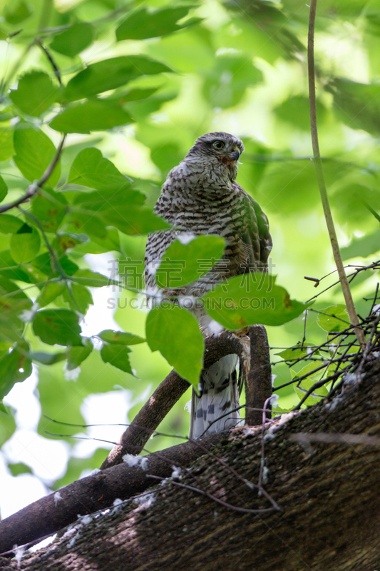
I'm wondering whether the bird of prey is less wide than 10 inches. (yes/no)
Yes
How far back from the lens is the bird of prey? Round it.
~31 inches
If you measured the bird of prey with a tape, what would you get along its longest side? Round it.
~15 inches
